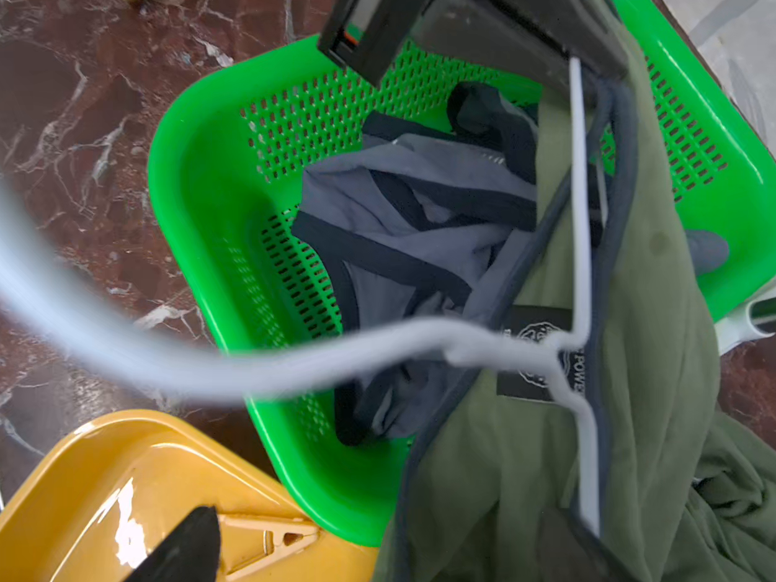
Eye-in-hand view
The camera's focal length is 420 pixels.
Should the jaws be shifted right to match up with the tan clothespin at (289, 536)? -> no
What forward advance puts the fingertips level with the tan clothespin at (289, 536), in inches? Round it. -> 4 in
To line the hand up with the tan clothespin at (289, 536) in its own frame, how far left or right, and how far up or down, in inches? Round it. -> 2 in left; 6 in down
